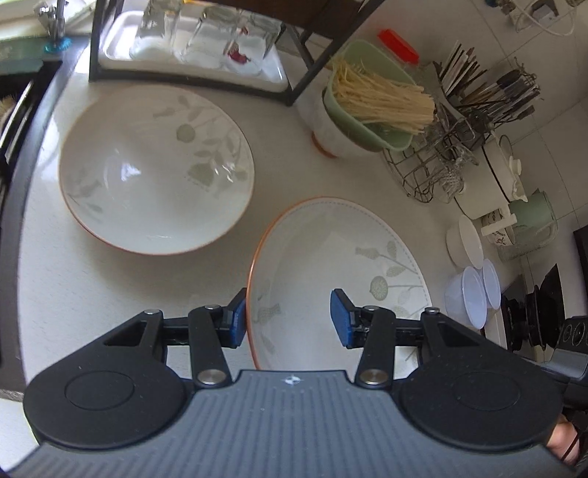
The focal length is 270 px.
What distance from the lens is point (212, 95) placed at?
31.0 centimetres

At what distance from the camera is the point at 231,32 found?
29.3 cm

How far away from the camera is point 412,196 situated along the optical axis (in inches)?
18.82

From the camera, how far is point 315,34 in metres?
0.361

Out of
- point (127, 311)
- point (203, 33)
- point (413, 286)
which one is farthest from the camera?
point (203, 33)

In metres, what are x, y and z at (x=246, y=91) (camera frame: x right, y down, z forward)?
(-0.064, -0.190, 0.335)

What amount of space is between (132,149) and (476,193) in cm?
69.5

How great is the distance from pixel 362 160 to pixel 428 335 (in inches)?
15.30

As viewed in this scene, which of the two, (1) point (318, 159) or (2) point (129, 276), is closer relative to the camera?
(2) point (129, 276)

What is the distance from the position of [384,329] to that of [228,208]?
185 millimetres

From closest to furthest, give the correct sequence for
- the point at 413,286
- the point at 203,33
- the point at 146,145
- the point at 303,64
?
the point at 413,286, the point at 146,145, the point at 203,33, the point at 303,64

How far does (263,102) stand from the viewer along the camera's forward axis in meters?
0.356

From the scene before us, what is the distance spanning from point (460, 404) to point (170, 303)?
0.211 m

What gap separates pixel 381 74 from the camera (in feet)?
1.079

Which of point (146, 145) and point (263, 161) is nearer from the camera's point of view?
point (146, 145)

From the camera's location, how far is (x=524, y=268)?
2.927ft

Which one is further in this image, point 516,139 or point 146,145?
point 516,139

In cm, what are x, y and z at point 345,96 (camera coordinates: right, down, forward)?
(6.1, -16.0, 29.6)

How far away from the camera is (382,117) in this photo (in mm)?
309

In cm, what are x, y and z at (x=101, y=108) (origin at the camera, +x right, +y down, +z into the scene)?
(-18.0, -11.5, 19.2)

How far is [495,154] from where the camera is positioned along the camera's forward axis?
503 mm

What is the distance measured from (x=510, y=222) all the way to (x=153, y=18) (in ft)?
2.716

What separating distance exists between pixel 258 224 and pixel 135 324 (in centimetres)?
20.2
